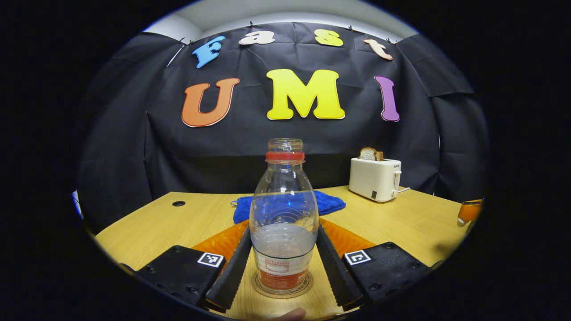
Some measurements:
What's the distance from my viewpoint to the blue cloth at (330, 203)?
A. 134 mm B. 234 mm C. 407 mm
C

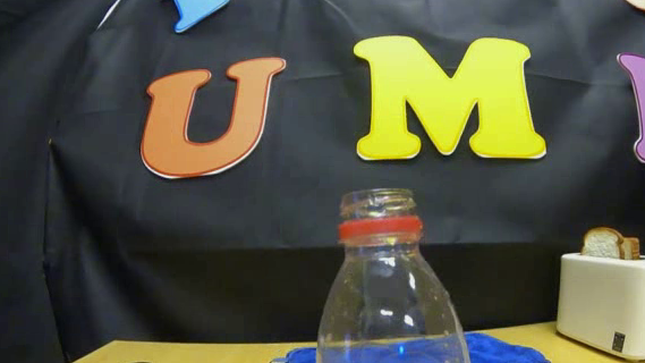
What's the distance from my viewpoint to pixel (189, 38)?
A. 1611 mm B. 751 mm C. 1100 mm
B

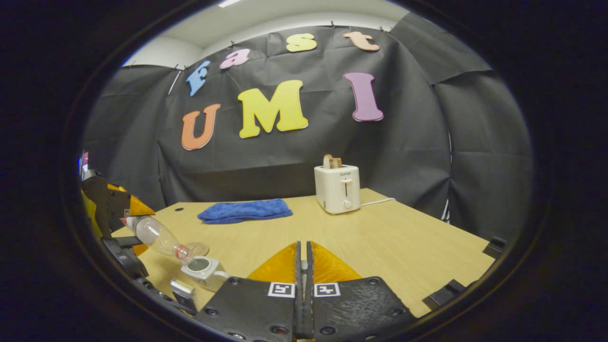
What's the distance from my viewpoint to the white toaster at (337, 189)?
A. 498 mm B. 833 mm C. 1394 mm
A

